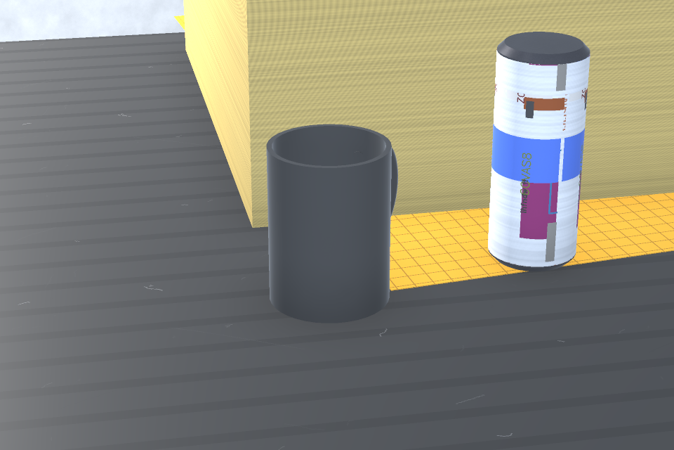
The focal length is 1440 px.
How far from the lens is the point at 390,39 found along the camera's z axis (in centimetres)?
88.9

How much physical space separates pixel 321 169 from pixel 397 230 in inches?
6.39

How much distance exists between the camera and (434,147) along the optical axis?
923mm

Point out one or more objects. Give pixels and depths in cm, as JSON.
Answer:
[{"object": "mug", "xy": [330, 221], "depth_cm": 77.4}]

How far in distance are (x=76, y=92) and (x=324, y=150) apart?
15.89 inches

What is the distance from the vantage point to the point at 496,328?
2.606 ft

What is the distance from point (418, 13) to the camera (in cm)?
88.6

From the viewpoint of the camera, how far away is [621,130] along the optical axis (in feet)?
3.103

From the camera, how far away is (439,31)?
35.16 inches

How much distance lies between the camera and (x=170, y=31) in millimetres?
3622

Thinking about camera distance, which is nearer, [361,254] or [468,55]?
[361,254]

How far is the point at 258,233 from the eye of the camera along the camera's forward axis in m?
0.911

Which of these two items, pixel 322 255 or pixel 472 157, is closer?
pixel 322 255

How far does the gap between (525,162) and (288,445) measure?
0.240 m

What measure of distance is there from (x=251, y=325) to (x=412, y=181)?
0.184 meters

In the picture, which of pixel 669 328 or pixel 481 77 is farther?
pixel 481 77

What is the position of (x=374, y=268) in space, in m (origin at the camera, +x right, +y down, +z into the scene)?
(0.021, 0.024, 0.797)

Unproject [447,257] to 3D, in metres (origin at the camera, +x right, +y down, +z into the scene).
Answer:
(0.067, 0.020, 0.877)
